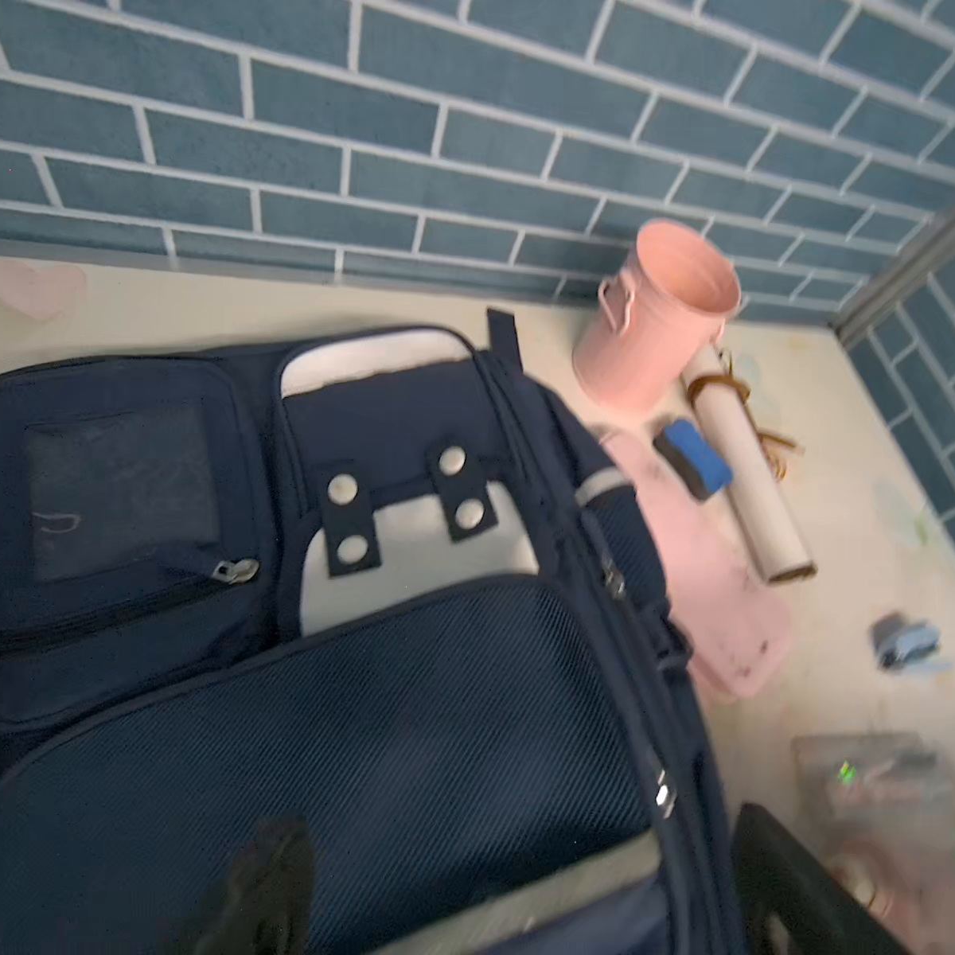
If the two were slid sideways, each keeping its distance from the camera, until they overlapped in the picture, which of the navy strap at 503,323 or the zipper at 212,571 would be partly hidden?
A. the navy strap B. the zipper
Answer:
A
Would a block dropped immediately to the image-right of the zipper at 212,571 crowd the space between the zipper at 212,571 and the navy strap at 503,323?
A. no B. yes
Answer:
B
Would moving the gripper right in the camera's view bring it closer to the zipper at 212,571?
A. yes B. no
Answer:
B
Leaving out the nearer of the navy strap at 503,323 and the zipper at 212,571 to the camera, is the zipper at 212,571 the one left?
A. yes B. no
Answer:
B
